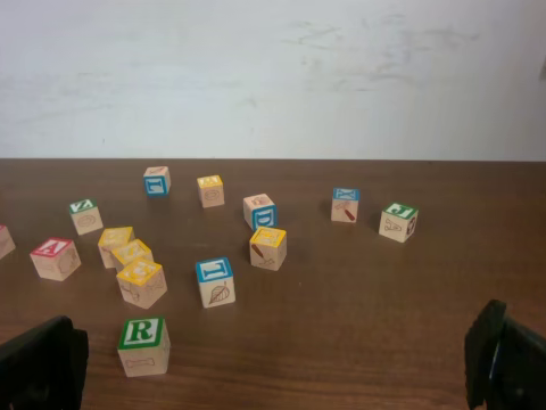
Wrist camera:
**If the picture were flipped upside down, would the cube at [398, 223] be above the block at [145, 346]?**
no

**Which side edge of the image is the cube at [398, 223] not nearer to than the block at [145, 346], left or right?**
left

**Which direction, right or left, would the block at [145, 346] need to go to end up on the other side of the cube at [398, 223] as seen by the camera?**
right

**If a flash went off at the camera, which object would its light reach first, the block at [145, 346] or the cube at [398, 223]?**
the block

